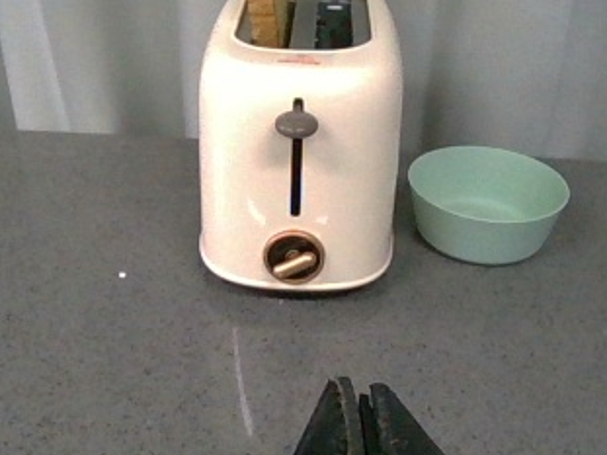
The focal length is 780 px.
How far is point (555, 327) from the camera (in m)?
0.51
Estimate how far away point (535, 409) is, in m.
0.45
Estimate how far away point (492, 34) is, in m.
0.69
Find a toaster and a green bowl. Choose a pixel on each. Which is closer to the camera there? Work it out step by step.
Toaster: pixel (297, 131), depth ≈ 43.1 cm
Green bowl: pixel (488, 204), depth ≈ 64.9 cm
Depths: 43.1 < 64.9
Closer to the camera: toaster
